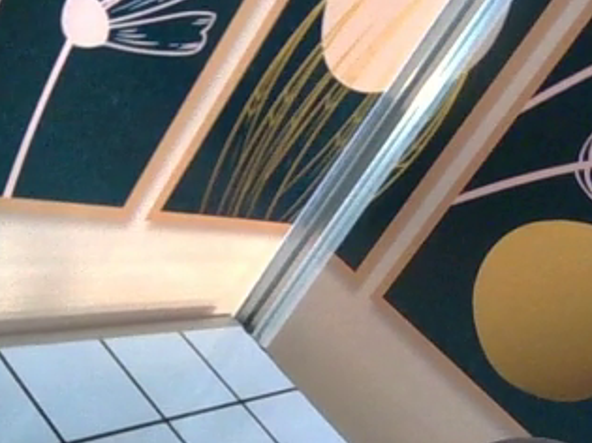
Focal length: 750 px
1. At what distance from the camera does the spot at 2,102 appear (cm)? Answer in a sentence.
From where the picture was taken, the spot at 2,102 is about 47.4 centimeters away.
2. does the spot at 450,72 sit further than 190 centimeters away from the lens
Nope.
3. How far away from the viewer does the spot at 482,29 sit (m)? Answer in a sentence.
In this image, the depth of the spot at 482,29 is roughly 0.753 meters.
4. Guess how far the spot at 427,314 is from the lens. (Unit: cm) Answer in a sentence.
Along the camera's viewing axis, the spot at 427,314 is 77.7 centimeters out.
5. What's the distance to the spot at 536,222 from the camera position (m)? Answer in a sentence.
From the viewpoint of this photo, the spot at 536,222 is 0.721 meters away.
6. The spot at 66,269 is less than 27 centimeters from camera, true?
Nope.
